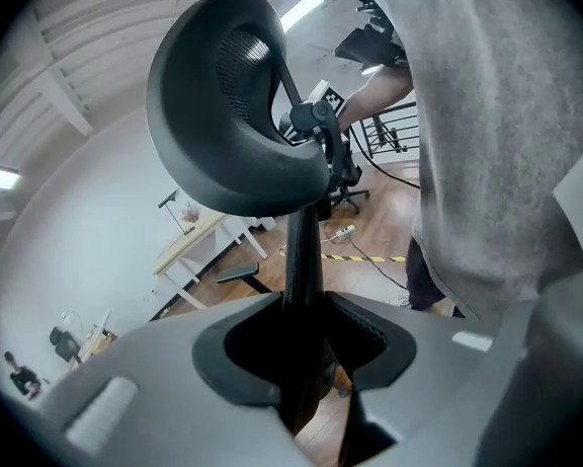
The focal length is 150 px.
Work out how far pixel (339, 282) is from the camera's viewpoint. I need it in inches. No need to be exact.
Estimated at 44 inches.

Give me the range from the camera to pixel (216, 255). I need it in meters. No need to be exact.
Looks like 2.31 meters.

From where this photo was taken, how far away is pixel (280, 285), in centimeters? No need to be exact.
Around 138 centimeters.

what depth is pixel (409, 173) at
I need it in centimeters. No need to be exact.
The camera is 172 centimeters from pixel (409, 173).

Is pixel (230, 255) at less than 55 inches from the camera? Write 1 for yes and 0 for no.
0

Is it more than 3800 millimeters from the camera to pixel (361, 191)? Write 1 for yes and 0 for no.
0

